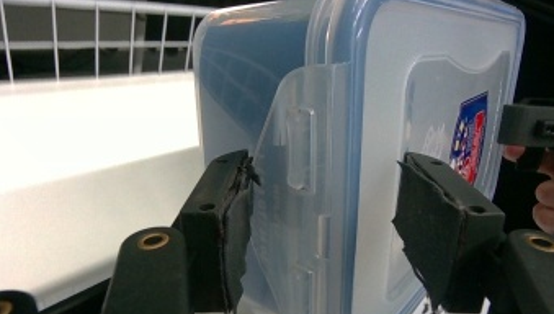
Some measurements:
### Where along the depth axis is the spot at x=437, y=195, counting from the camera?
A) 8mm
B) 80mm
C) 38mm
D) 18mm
B

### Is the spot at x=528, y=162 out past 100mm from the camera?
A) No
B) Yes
B

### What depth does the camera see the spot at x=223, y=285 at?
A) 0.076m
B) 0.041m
A

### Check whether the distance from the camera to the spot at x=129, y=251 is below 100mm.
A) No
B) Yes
B

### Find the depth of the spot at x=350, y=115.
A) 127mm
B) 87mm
B

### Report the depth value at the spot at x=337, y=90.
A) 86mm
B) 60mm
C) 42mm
A

